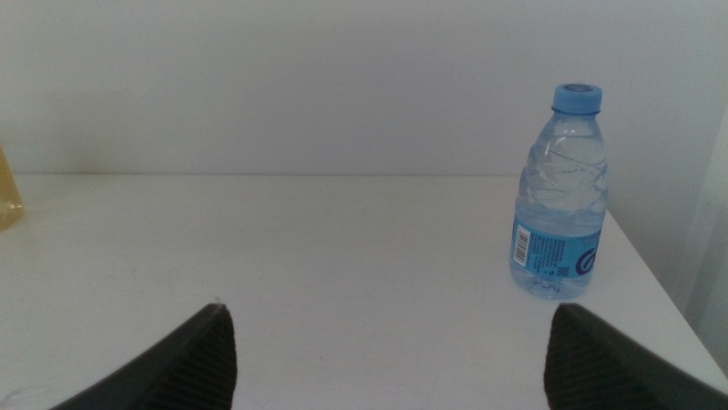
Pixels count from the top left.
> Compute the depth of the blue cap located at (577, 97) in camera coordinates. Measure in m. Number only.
0.350
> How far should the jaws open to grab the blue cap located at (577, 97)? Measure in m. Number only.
0.030
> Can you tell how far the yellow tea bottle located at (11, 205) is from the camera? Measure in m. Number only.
0.562
